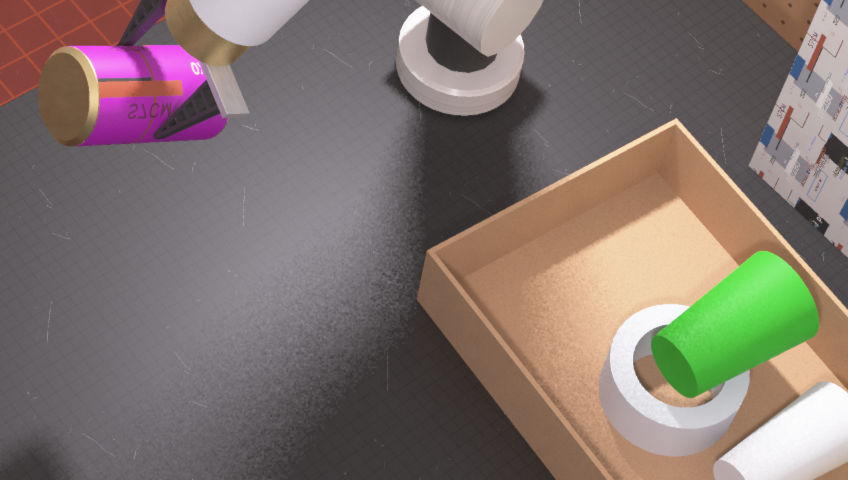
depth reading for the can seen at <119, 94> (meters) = 1.23
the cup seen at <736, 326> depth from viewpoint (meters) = 1.44
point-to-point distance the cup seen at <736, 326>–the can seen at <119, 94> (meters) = 0.51
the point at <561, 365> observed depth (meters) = 1.54
